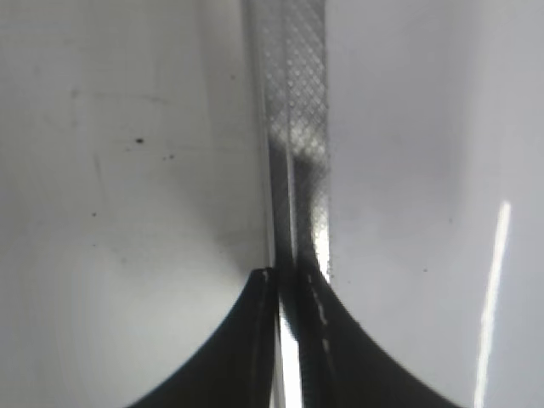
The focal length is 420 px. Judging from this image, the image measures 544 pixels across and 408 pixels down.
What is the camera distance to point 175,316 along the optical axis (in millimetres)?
124

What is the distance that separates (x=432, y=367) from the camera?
13.7 cm

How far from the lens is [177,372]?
71mm

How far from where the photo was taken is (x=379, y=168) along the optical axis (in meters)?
0.110

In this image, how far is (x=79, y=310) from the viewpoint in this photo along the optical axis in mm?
120

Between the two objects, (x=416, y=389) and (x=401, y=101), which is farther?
(x=401, y=101)

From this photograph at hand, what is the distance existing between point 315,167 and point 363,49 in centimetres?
3.0

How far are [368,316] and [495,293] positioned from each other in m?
0.039

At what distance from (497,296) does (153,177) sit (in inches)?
4.19

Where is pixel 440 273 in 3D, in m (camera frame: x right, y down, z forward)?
(0.048, 0.024, 0.121)

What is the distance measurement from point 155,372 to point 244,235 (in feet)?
0.184

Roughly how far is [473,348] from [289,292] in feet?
0.212

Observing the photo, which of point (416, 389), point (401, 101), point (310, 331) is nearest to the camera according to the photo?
point (416, 389)

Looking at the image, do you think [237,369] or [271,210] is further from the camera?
[271,210]

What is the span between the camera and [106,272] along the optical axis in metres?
0.116

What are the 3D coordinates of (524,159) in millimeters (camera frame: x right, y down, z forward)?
(70, -9, 117)

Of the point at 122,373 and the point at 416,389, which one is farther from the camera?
the point at 122,373

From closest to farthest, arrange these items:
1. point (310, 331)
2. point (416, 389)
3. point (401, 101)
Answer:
1. point (416, 389)
2. point (310, 331)
3. point (401, 101)

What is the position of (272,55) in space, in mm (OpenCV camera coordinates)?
(0, -31, 96)

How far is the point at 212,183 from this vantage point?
0.348ft

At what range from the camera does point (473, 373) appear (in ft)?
0.455

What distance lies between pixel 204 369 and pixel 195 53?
2.58 inches

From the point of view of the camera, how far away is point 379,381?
6.7cm
